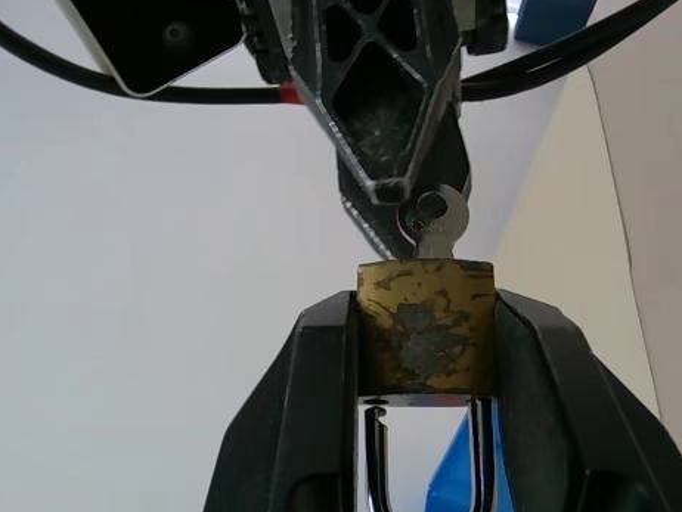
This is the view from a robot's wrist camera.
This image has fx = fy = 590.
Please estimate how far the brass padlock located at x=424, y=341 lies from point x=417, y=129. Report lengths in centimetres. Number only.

3.3

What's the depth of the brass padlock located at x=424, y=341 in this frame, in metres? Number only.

0.090

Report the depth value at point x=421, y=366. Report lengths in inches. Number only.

3.5

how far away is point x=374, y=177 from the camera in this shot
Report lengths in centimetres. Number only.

9.4

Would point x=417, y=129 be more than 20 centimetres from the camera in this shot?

nope

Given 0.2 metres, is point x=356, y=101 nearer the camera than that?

yep

